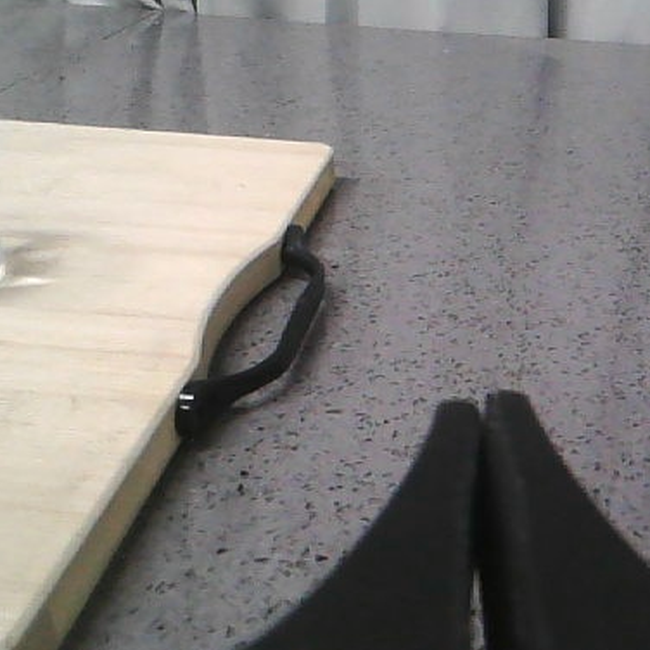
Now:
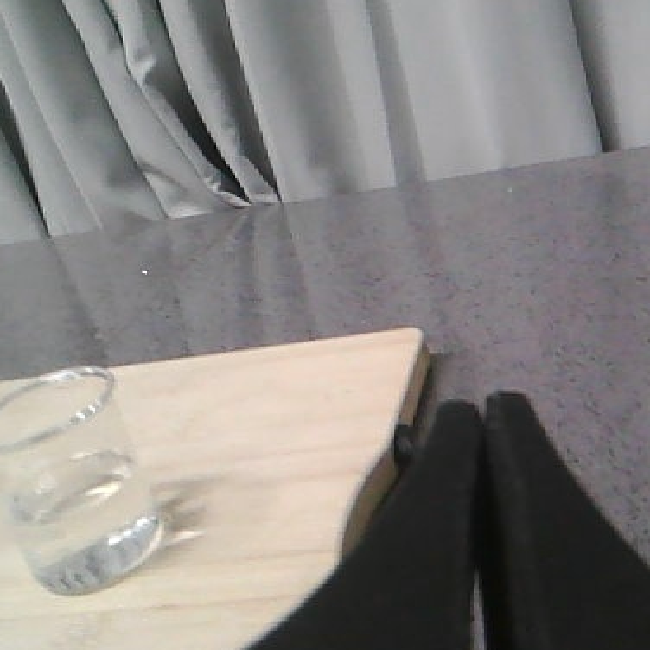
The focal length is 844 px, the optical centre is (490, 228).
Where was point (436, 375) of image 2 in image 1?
[339, 196]
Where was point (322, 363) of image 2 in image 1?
[216, 156]
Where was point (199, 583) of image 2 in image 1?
[37, 325]
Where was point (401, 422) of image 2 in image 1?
[295, 223]
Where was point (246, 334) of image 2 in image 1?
[134, 122]
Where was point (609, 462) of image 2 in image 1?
[506, 300]
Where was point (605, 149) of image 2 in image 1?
[551, 35]
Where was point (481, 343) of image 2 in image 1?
[391, 176]
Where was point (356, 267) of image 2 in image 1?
[269, 86]
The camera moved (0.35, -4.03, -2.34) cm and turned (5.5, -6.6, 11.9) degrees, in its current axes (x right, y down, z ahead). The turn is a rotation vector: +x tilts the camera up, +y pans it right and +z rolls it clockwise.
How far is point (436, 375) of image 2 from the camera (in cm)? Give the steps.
In image 1: (339, 196)
Lens distortion: small
Corrected for the turn = (339, 196) rotated by (-5.5, 6.6, -11.9) degrees = (442, 298)
Disparity in y = 298 - 375 = -77 px
Pixels from centre = 298 - 228 = 70 px
Depth = (focal length × move down - pixels from centre × move ahead) / disparity = (844 × (-4.03) - 70 × (-2.34)) / (-77) = (-3401.32 - (-163.8)) / (-77) = -3237.52 / (-77) = 42.0 cm
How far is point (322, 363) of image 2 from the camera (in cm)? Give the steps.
In image 1: (216, 156)
Lens distortion: small
Corrected for the turn = (216, 156) rotated by (-5.5, 6.6, -11.9) degrees = (319, 284)
Disparity in y = 284 - 363 = -79 px
Pixels from centre = 284 - 228 = 56 px
Depth = (focal length × move down - pixels from centre × move ahead) / disparity = (844 × (-4.03) - 56 × (-2.34)) / (-79) = (-3401.32 - (-131.04)) / (-79) = -3270.28 / (-79) = 41.4 cm
